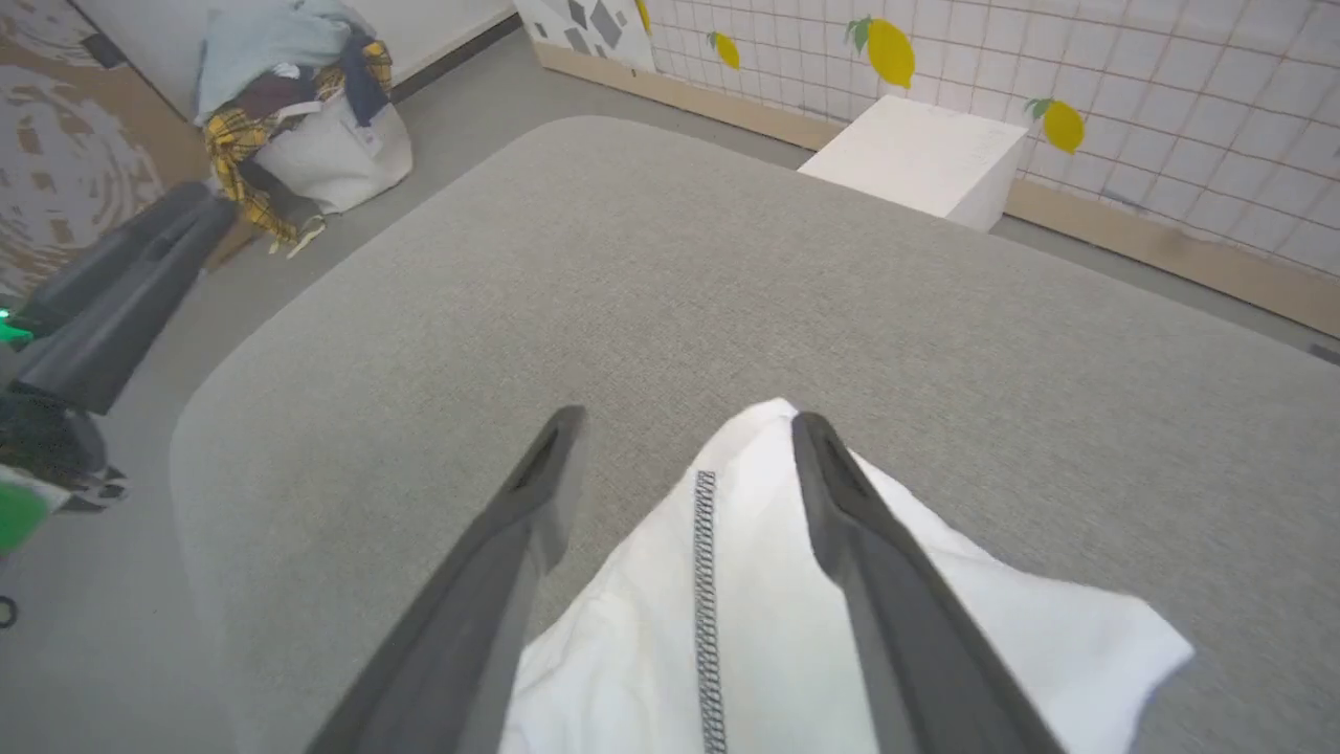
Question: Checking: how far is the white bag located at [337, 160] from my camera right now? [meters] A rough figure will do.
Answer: Around 1.26 m.

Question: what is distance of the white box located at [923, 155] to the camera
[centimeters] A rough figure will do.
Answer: Around 69 cm.

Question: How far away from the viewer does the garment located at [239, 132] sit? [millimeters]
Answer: Around 1065 mm.

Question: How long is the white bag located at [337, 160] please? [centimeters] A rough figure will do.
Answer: Around 33 cm.

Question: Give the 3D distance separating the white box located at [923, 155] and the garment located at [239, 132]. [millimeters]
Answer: Around 1339 mm.

